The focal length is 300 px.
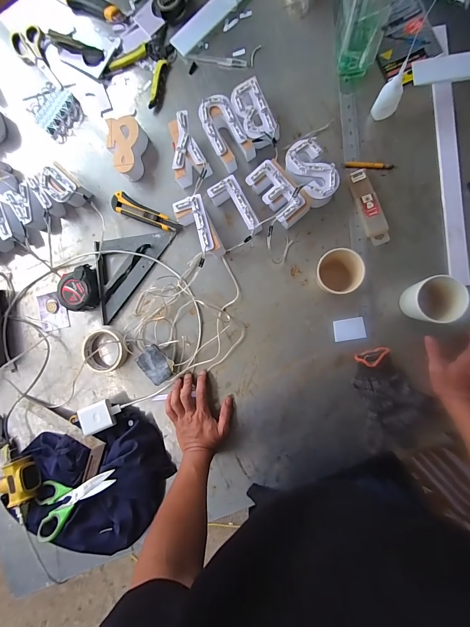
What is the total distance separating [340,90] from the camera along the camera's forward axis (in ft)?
1.90

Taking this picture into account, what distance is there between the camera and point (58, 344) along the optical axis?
0.67 metres

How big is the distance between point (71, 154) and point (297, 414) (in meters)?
0.76

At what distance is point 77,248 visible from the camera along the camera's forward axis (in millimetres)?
679

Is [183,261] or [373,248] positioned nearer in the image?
[373,248]

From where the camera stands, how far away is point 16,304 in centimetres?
68.0

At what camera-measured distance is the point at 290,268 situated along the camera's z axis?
0.58 metres

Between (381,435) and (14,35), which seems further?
(14,35)

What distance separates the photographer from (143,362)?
1.954 ft

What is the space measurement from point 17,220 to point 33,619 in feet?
6.94

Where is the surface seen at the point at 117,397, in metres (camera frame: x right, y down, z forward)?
(-0.252, 0.179, 0.639)

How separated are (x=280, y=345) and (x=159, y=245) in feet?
1.06

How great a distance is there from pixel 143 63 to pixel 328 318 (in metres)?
0.67

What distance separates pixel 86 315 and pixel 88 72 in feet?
1.75

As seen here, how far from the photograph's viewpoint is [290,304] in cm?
57.2

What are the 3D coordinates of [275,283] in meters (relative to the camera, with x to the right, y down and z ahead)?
(0.078, -0.058, 0.576)

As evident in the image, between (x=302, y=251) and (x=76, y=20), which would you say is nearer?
(x=302, y=251)

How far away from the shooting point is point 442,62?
541 mm

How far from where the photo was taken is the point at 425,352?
0.53 metres

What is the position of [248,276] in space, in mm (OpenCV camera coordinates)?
(26, -73, 591)

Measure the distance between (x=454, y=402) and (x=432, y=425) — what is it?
60 millimetres
